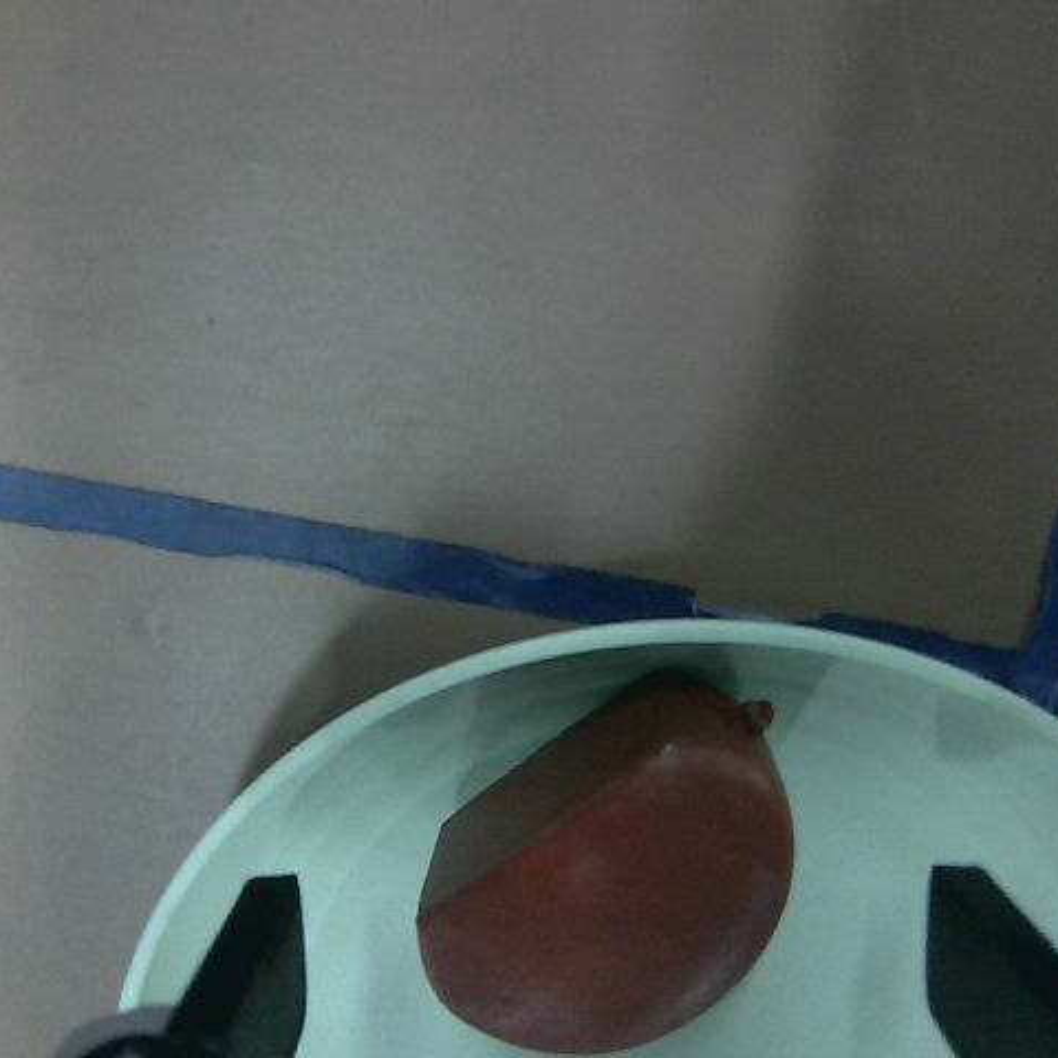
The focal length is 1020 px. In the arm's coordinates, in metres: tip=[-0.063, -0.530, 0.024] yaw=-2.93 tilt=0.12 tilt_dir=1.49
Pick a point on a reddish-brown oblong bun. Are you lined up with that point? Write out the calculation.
Reddish-brown oblong bun: at (607, 887)
Where the gripper would land: (607, 899)
Gap right in the picture ~ 0.000 m
Gap up in the picture ~ 0.007 m
Picture right, in the arm's axes = (cos(yaw), sin(yaw)) = (cos(-2.93), sin(-2.93)) = (-0.978, -0.210)
Picture up, in the arm's axes = (-sin(yaw), cos(yaw)) = (0.210, -0.978)
Move = gap right * picture right + gap up * picture up = 0.000 * (-0.978, -0.210) + 0.007 * (0.210, -0.978) = (0.001, -0.007) m
Goal = tip + move = (-0.063, -0.530) + (0.001, -0.007) = (-0.062, -0.537) m
Length of the move = sqrt(0.001**2 + (-0.007)**2) = 0.007 m
Lined up (within 0.02 m)? 0.007 < 0.02, so yes
